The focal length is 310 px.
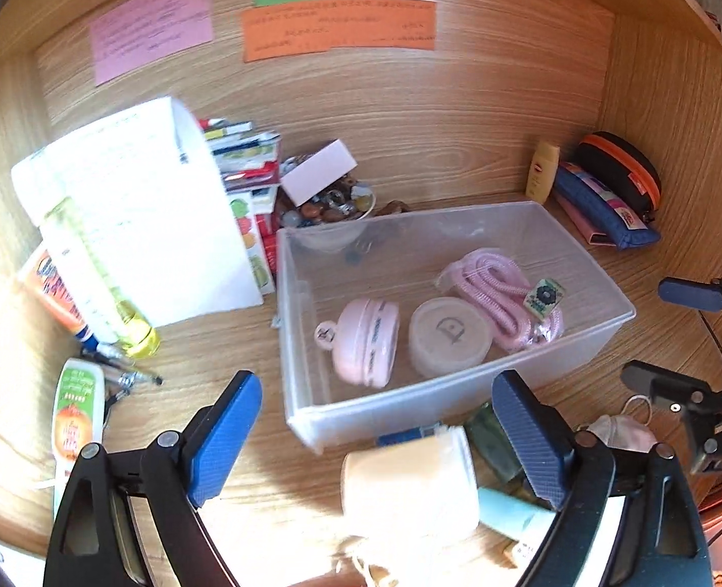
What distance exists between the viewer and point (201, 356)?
0.258m

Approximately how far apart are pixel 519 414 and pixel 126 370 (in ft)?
1.051

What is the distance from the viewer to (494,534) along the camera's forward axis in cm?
14.7

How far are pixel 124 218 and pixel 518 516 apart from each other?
359mm

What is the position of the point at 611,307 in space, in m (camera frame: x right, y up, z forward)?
(0.202, -0.012, 0.195)

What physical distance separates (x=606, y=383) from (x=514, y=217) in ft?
0.616

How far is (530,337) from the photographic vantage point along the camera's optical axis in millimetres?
231

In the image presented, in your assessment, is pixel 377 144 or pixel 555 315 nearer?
pixel 555 315

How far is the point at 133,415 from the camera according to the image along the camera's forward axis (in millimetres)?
213

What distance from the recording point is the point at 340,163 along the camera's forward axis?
11.05 inches

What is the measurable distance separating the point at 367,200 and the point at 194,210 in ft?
0.556

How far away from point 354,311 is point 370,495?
113 millimetres

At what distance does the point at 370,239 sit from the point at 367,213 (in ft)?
0.145

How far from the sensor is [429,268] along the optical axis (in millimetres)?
313

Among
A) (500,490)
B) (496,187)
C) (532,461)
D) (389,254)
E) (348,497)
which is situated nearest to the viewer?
(532,461)

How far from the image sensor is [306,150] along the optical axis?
0.331m

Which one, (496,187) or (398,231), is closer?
(398,231)

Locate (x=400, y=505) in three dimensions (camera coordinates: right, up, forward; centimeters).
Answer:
(1.8, -10.5, 12.9)

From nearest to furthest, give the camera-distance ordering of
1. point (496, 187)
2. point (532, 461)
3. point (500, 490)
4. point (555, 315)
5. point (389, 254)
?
point (532, 461) → point (500, 490) → point (555, 315) → point (389, 254) → point (496, 187)

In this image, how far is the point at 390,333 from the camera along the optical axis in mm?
190

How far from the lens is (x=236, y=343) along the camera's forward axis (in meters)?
0.268

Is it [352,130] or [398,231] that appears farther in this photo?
[352,130]

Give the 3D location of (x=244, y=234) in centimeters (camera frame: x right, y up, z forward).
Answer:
(-10.5, 5.2, 26.4)
